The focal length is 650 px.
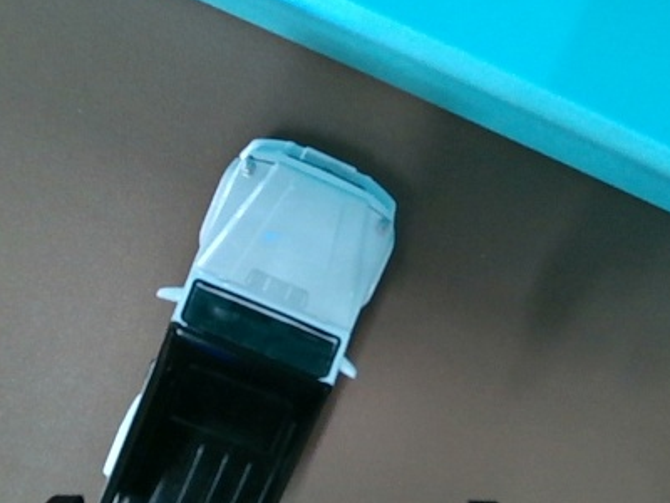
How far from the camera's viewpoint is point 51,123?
0.194 meters

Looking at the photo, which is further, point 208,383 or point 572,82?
point 572,82

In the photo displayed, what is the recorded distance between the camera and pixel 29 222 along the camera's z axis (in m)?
0.198

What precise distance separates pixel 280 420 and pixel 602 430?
0.119 metres

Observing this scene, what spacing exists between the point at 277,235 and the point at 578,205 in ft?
0.324

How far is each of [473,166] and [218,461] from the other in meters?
0.115

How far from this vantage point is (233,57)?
0.637ft

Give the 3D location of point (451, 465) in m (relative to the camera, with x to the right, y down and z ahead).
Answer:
(0.039, 0.072, 0.216)

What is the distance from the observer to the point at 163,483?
0.162 meters

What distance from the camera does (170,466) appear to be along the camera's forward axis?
161 millimetres

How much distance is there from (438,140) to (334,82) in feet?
0.118

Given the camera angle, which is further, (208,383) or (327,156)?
(327,156)

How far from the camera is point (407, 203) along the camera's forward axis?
20.4 centimetres

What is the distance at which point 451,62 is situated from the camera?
132 millimetres

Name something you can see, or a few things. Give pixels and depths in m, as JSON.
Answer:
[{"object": "jeep toy", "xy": [262, 359], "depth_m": 0.160}]

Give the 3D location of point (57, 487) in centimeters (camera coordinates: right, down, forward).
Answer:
(-9.3, 7.9, 21.1)

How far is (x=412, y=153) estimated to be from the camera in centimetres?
20.1

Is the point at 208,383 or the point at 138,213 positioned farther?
the point at 138,213
